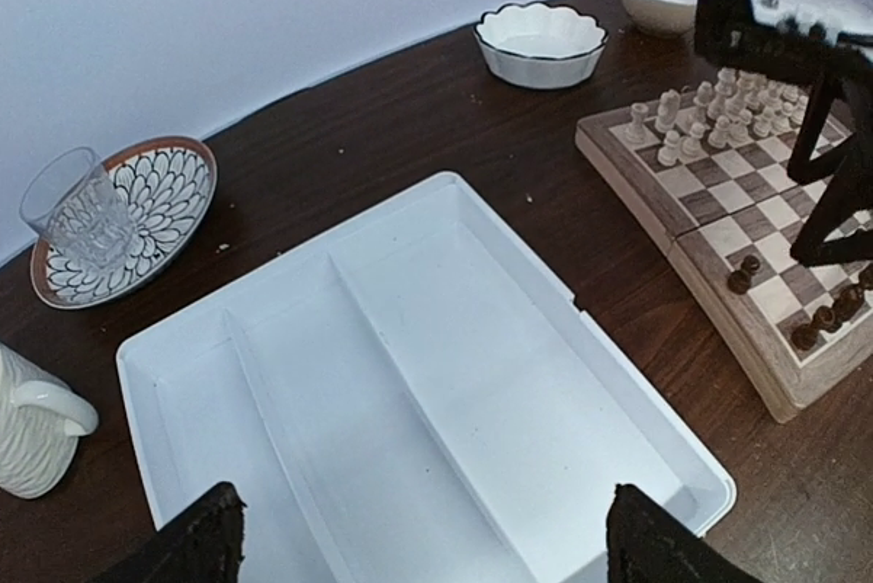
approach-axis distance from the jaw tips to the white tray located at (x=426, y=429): 14.5 centimeters
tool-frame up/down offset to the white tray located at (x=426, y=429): 11.2 centimeters down
